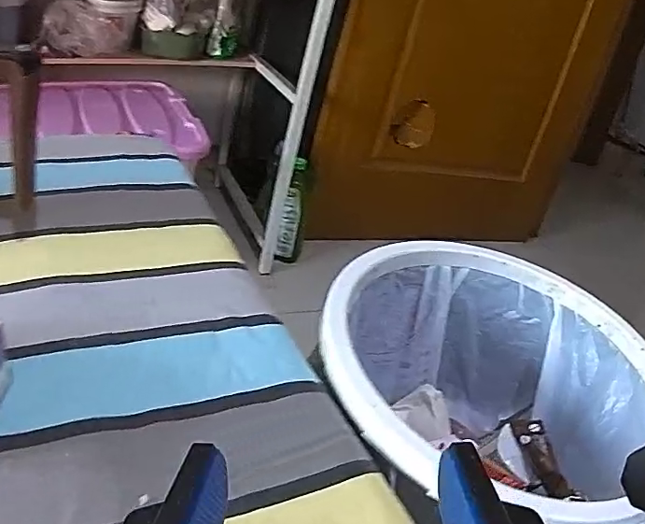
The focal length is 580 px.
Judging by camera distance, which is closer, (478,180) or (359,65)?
(359,65)

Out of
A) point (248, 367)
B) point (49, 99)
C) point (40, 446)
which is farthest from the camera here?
point (49, 99)

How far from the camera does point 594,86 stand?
1.48m

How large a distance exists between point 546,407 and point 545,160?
1.31 m

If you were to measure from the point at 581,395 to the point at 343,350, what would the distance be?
0.22 meters

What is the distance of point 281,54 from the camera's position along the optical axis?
47.44 inches

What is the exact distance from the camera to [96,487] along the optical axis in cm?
19.5

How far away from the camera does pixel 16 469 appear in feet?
0.62

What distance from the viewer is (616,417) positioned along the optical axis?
0.36 metres

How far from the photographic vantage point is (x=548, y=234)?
1.85m

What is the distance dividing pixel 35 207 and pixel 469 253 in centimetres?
31.0

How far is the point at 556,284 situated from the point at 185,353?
11.28 inches

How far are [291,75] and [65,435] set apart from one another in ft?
3.48

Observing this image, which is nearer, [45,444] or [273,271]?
[45,444]

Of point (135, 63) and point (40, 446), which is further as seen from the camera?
point (135, 63)

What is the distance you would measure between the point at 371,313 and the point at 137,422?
19.9 centimetres

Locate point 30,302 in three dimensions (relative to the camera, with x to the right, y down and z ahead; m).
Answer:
(-0.153, 0.019, 0.272)

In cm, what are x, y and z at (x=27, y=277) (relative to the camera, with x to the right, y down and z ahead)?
(-16.2, 0.6, 28.7)

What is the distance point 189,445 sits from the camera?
8.88 inches

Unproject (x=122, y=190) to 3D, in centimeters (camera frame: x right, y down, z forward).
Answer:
(-14.1, -5.2, 38.7)

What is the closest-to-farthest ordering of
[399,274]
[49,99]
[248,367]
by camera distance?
[248,367] → [399,274] → [49,99]

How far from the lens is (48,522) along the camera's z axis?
0.579 ft

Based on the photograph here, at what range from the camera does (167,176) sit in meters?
0.42
